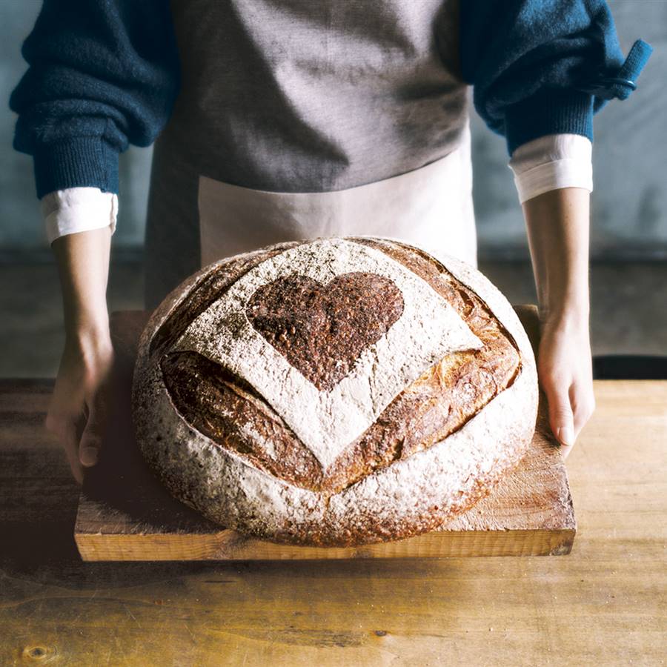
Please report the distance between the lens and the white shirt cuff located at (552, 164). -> 1.076m.
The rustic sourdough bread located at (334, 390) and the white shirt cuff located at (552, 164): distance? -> 0.359m.
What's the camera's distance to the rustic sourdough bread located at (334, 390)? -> 0.894m.
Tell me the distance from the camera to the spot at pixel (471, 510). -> 0.930m.
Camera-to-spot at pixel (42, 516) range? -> 1.026m.
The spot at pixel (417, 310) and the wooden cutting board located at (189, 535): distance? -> 0.277m.
